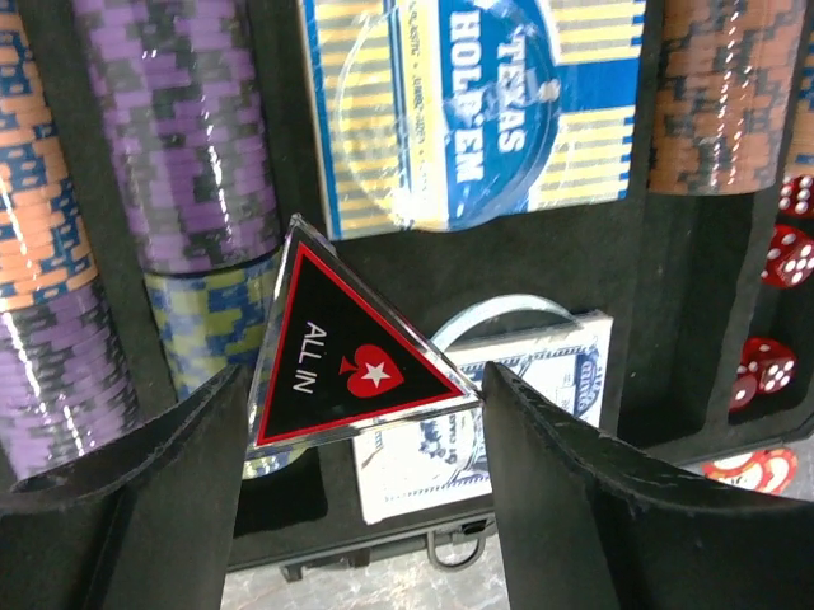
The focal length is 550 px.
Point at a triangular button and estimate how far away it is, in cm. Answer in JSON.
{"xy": [352, 374], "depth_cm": 14.0}
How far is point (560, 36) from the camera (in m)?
0.140
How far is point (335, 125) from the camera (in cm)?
13.7
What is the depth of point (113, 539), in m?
0.068
